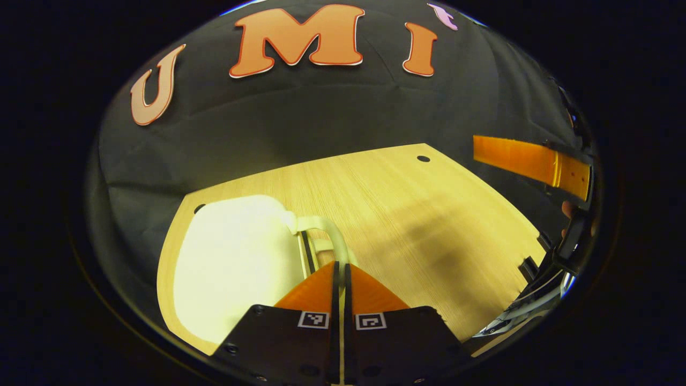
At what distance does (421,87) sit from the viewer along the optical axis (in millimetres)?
488

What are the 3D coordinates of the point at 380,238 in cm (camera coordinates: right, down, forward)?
(8.5, 10.9, 36.5)

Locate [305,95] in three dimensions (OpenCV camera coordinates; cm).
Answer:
(-11.2, -34.4, 42.9)

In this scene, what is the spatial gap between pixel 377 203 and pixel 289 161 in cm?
36.4

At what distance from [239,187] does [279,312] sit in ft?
2.059

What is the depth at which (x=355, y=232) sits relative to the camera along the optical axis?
38.4cm

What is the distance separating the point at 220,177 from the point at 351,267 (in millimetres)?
648

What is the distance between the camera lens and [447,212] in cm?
43.8

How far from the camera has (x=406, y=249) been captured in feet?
1.123

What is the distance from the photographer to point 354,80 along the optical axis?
1.409ft

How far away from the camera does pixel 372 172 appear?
58.7cm

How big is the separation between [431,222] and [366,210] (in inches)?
7.29

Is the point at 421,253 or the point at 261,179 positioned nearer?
the point at 421,253

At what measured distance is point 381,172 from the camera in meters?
0.591

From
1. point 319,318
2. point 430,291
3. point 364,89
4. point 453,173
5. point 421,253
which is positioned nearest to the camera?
point 319,318

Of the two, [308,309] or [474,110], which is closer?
[308,309]

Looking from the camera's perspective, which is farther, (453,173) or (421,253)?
(453,173)

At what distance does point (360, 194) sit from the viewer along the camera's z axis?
1.627 feet

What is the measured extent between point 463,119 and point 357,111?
588mm

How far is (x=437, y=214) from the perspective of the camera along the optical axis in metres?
0.438

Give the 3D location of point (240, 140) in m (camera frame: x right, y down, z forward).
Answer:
(-0.335, -0.205, 0.463)

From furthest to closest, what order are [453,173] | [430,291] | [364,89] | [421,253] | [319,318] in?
1. [453,173]
2. [364,89]
3. [421,253]
4. [430,291]
5. [319,318]

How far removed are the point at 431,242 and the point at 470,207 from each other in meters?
0.236
